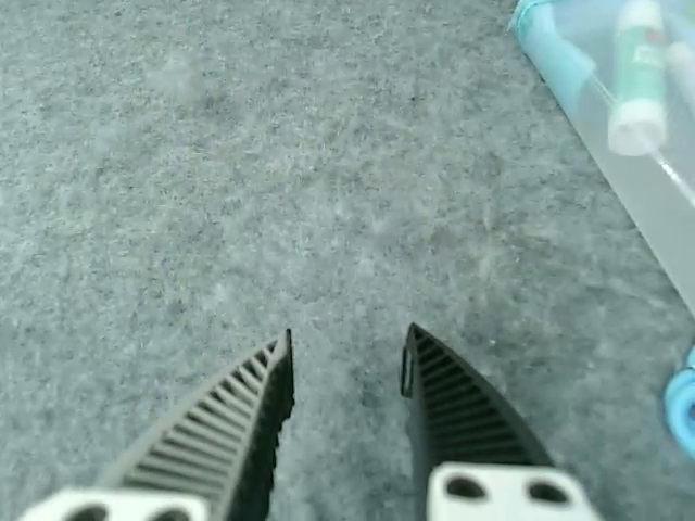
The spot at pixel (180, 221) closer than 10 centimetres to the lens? No
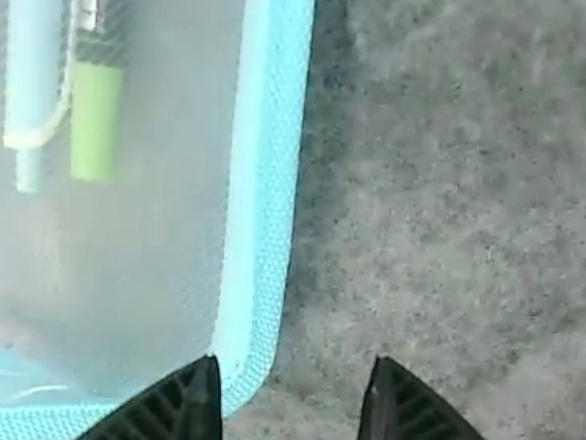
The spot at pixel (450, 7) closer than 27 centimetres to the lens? Yes
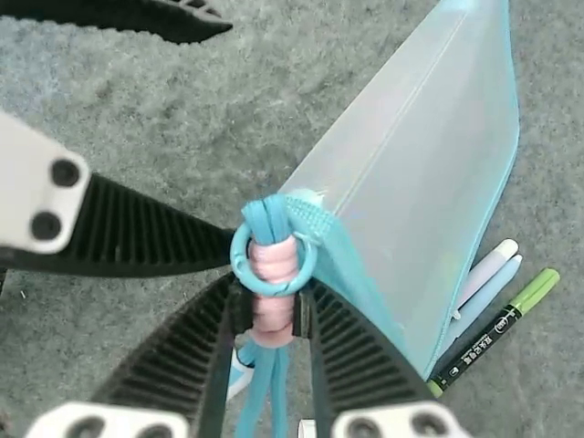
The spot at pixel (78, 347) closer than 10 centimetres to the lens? No
